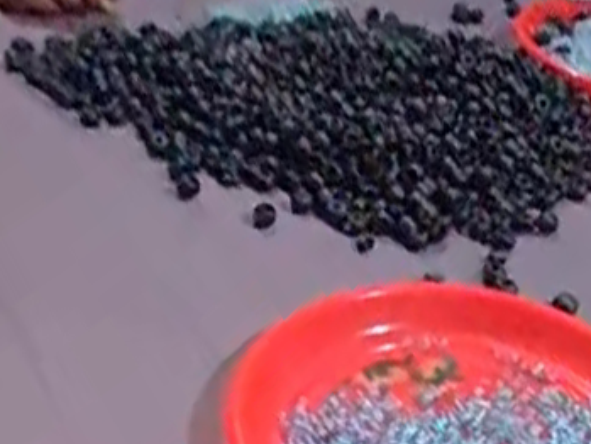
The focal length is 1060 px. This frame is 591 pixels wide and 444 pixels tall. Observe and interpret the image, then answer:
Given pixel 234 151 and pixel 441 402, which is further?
pixel 234 151

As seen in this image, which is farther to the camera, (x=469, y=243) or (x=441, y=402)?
(x=469, y=243)

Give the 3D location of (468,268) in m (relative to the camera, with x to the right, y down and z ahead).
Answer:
(0.109, 0.029, 0.662)

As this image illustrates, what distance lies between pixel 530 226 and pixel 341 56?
8.38 inches

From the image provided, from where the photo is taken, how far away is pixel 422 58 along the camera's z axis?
2.710ft

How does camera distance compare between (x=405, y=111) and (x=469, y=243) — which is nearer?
(x=469, y=243)

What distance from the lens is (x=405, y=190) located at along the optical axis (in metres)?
0.695

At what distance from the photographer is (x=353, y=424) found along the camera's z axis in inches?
20.57

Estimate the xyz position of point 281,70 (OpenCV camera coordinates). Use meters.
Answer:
(-0.010, -0.113, 0.802)

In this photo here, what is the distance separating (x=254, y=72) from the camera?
804 millimetres

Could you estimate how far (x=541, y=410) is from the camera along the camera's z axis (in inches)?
21.08

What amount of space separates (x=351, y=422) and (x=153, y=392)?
11.87 inches

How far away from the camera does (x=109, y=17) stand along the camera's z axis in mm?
990

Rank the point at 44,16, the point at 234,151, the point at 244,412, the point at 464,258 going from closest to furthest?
the point at 244,412 < the point at 464,258 < the point at 234,151 < the point at 44,16

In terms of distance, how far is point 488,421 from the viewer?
52.7 cm

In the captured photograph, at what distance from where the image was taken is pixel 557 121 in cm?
80.9

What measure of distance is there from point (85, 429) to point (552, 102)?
1.430 ft

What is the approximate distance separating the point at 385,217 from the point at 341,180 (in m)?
0.042

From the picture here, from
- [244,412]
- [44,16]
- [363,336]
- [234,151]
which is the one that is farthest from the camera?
[44,16]

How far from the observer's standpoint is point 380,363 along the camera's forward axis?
56.5cm

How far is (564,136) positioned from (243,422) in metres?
0.407

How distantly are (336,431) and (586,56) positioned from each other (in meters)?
0.547

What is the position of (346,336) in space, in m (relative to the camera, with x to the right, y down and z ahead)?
(0.027, 0.060, 0.558)
